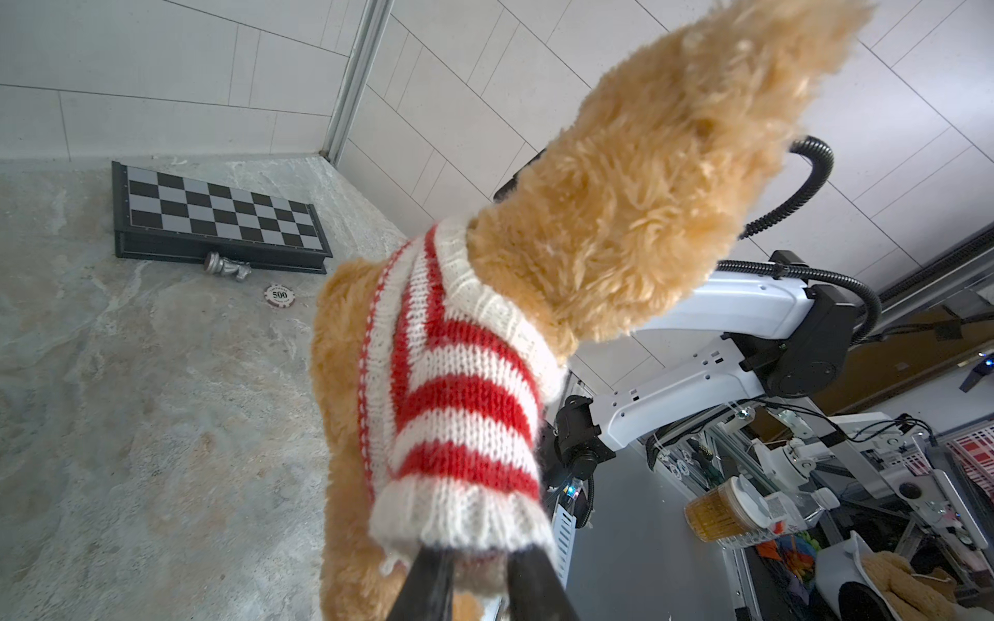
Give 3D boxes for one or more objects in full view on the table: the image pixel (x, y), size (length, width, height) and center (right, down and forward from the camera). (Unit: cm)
1. silver chess piece: [214, 264]; [4.7, 1.9, 2.5]; [-36.9, -5.2, 46.4] cm

